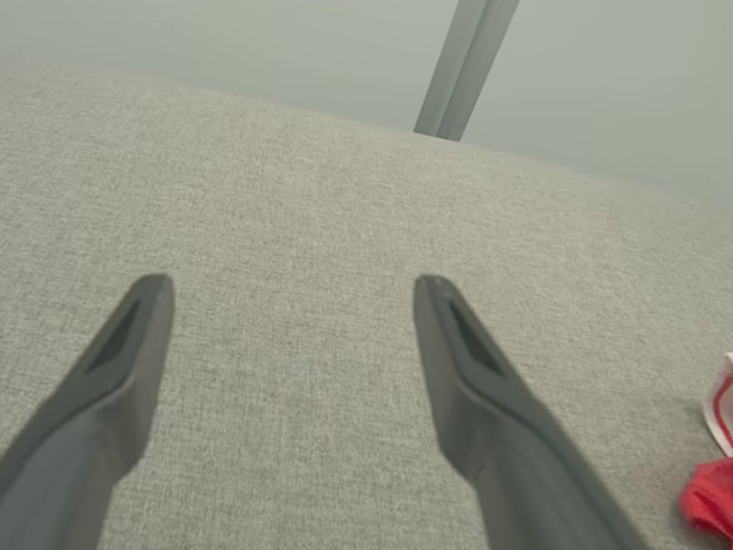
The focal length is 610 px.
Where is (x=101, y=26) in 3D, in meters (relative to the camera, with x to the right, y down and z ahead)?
(-0.318, -0.303, 0.681)

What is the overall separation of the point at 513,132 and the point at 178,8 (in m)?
0.458

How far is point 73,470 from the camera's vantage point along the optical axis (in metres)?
0.066

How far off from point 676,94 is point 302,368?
2.490ft

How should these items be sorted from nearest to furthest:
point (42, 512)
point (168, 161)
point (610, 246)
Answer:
point (42, 512)
point (168, 161)
point (610, 246)

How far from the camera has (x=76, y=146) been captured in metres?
0.312

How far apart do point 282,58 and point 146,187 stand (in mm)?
484

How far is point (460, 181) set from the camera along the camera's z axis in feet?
1.345

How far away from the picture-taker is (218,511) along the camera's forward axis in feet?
0.603

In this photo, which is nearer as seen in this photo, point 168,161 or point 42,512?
point 42,512

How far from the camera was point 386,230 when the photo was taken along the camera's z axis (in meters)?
0.328

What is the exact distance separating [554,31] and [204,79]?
1.408 ft

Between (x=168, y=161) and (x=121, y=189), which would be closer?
(x=121, y=189)

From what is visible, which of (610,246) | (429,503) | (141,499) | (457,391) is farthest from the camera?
(610,246)

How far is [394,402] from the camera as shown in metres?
0.237

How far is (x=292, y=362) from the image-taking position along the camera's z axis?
235mm

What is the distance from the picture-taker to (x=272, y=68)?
734mm

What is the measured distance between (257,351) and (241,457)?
1.86 inches

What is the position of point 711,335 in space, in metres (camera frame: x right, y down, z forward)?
(0.176, 0.031, 0.336)

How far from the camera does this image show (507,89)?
792 millimetres

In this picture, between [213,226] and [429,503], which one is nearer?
[429,503]

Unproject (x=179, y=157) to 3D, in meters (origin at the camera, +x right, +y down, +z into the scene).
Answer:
(-0.105, -0.067, 0.330)

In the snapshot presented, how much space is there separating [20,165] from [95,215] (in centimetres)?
5.9
